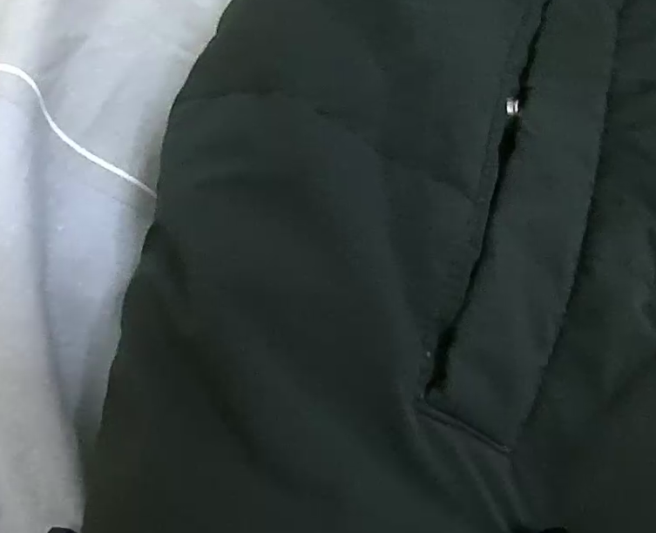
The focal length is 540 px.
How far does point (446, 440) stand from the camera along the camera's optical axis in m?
0.09

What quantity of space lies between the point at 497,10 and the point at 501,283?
0.07m

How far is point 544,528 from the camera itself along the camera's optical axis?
96 mm

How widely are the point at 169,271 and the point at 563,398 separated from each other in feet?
0.28

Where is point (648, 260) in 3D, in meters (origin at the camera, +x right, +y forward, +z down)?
(0.079, 0.116, -0.005)

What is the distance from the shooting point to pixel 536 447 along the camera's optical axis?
105mm

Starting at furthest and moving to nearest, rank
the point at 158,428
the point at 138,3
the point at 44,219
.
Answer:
1. the point at 138,3
2. the point at 44,219
3. the point at 158,428

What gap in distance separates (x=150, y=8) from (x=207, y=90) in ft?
0.14

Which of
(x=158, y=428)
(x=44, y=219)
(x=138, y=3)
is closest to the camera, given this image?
(x=158, y=428)

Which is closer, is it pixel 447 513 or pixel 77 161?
pixel 447 513

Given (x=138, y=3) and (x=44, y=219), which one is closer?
(x=44, y=219)

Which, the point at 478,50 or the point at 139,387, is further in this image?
the point at 478,50

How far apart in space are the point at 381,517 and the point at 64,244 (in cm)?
8.5

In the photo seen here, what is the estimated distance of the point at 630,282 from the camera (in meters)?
0.11

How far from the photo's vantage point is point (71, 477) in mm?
89

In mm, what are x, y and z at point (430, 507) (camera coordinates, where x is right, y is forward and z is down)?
(20, 90, 44)

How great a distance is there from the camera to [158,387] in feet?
0.28

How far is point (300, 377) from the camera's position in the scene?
0.09 m

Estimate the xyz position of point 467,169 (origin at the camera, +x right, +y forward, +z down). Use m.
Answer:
(0.028, 0.106, -0.020)

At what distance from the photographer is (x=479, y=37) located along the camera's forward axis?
111 mm

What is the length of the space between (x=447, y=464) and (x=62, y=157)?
10.5 centimetres

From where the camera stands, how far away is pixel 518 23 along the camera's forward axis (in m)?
0.12

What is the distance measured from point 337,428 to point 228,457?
1.9cm
